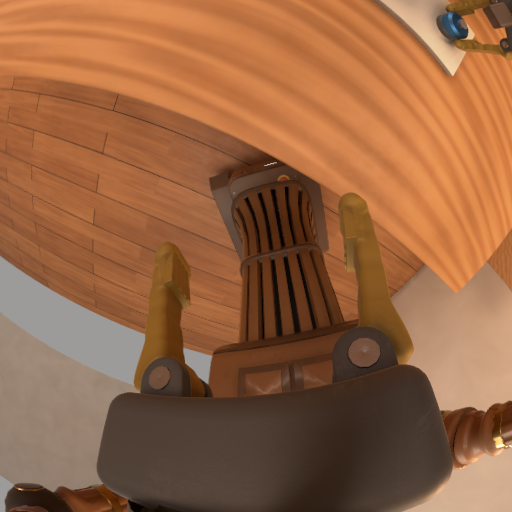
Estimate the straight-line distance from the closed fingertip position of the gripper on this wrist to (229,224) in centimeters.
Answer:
89.9

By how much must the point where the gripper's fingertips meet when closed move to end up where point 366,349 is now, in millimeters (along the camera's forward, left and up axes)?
(-84, -29, -38)

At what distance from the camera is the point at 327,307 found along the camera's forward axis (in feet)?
1.504

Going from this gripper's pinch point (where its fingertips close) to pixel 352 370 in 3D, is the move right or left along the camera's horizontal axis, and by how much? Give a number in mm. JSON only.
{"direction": "right", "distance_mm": 24}

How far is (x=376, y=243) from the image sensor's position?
8.4 centimetres

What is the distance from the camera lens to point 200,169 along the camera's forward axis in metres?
0.975

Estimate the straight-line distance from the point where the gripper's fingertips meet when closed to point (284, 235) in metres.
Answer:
0.567

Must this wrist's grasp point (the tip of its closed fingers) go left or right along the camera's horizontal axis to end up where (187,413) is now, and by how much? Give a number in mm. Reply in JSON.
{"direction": "left", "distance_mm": 17}

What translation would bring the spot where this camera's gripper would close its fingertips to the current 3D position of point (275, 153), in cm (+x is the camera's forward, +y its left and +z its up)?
(12.6, -2.4, 11.9)

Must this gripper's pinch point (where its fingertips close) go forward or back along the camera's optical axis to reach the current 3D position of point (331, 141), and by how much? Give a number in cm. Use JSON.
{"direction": "forward", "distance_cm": 11.4}

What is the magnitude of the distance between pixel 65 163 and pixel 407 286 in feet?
8.220

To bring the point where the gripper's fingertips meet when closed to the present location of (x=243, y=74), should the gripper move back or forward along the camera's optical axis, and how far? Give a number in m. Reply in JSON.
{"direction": "forward", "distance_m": 0.063}

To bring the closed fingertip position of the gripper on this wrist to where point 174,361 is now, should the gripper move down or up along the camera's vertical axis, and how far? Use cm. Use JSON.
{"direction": "down", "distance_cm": 4.9}

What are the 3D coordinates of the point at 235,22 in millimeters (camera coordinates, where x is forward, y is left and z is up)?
(153, 24, 273)

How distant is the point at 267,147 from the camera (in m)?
0.257

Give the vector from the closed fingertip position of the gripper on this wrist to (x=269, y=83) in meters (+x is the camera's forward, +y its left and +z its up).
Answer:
(0.070, -0.015, 0.191)

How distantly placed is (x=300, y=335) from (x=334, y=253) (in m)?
0.993

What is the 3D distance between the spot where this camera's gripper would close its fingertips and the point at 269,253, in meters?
0.504

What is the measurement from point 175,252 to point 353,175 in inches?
10.33

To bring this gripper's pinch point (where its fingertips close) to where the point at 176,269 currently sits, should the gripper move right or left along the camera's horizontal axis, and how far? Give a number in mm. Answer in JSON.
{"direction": "left", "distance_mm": 46}
